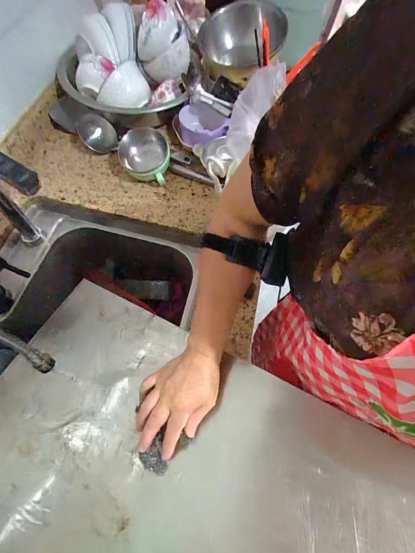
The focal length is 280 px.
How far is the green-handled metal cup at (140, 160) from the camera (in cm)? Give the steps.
Opposite edges: (143, 127), (143, 182)
Real size ~ 12.2 cm
Size in pixels = 182 - 127 = 55 px
Distance from the camera = focal length * real size / size in pixels = 280 * 12.2 / 55 = 62.1 cm
